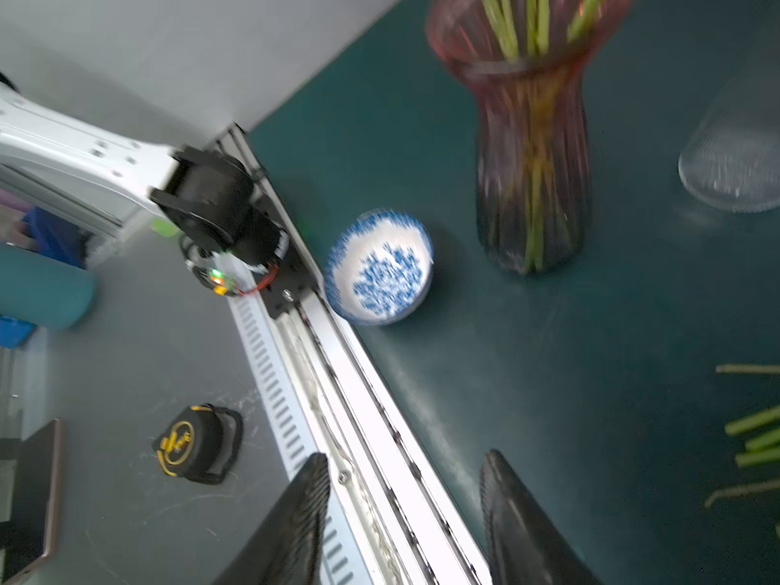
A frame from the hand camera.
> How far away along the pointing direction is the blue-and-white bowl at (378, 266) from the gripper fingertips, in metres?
around 0.282 m
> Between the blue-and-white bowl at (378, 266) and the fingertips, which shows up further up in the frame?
the blue-and-white bowl at (378, 266)
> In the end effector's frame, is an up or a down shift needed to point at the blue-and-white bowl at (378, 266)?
down
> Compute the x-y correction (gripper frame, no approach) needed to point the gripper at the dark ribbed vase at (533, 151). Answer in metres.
right 0.101 m, up 0.064 m
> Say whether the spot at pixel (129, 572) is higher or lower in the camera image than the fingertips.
lower
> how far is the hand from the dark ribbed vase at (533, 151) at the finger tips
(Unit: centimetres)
around 23.0 cm
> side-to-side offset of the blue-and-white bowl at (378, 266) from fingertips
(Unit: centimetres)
left 2.1 cm
